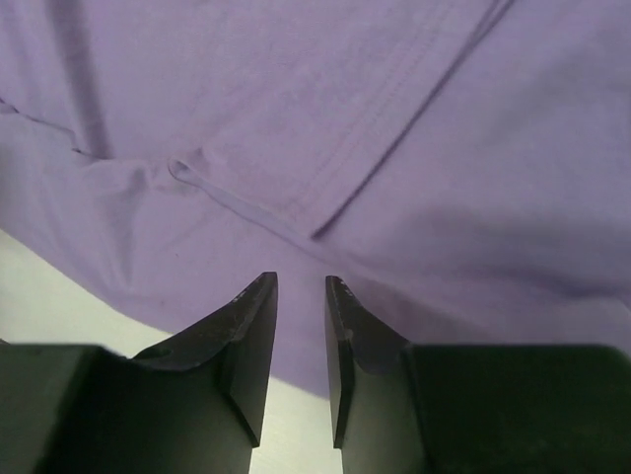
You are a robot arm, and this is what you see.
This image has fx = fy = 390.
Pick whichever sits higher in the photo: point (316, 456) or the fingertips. the fingertips
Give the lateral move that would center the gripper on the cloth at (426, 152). 5.1 centimeters to the right
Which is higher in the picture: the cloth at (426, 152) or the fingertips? the cloth at (426, 152)
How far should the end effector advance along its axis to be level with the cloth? around 4.7 centimeters
